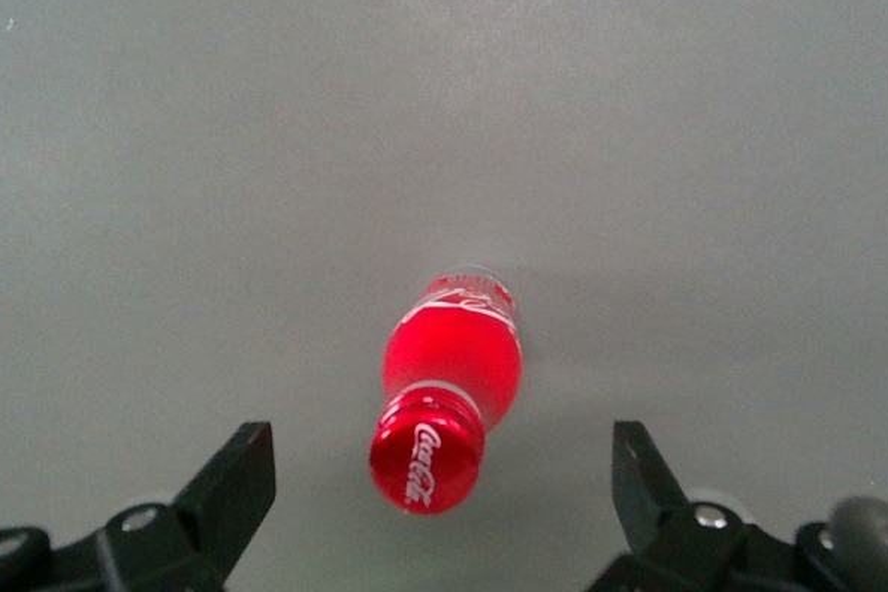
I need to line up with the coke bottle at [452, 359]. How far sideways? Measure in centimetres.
0.3 cm to the right, roughly.

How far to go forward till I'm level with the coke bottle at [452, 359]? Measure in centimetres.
The coke bottle at [452, 359]: 2.1 cm.

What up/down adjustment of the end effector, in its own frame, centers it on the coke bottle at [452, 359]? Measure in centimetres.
Moving 1.3 cm up aligns it.

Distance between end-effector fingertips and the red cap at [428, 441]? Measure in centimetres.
About 2.5 cm from the red cap at [428, 441].

